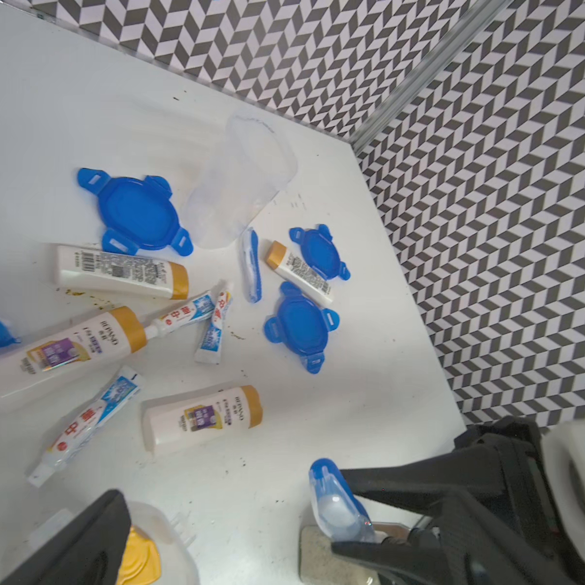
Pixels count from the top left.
With respect to the gripper tips, the lateral displacement of the tube at <92, 415> is 5.8 in left.
